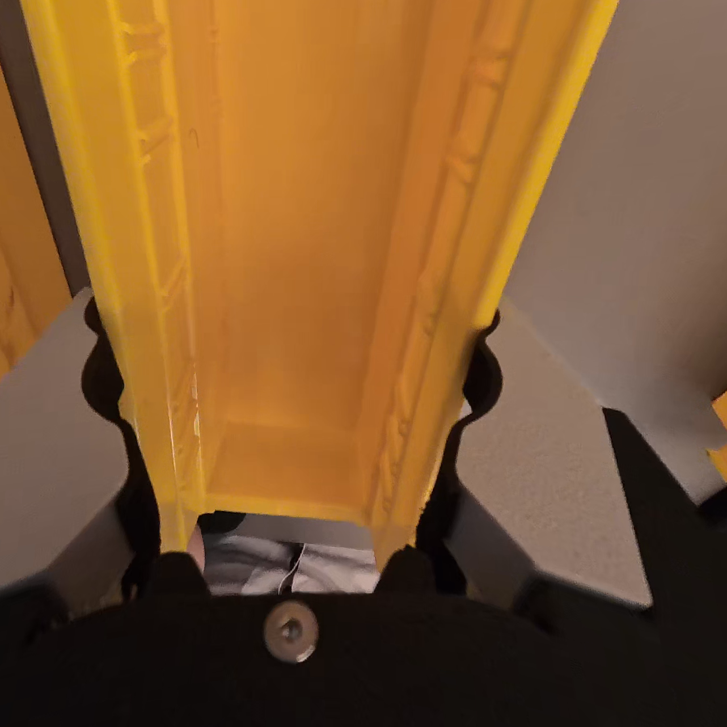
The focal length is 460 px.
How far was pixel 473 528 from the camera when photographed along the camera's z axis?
74 mm

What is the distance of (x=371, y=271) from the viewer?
0.22 metres

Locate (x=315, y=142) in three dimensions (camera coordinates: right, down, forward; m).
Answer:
(-0.020, -0.092, 0.179)

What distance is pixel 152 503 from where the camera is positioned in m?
0.08

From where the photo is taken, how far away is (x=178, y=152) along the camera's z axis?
128 millimetres

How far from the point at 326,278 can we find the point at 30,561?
17.7 cm

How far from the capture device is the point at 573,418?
90 mm

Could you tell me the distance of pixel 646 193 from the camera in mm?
242

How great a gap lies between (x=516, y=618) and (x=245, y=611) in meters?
0.03

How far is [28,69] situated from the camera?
174 mm

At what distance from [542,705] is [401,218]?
162 mm

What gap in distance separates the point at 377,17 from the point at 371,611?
18.0 cm

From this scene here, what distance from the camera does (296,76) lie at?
162 millimetres

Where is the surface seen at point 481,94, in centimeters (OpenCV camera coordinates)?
(2.8, -6.5, 10.8)

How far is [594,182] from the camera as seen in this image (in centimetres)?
23.5

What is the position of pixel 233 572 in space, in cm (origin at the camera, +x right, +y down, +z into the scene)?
(-17.7, 27.0, 61.9)

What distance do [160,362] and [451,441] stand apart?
0.323ft

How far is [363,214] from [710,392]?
284mm
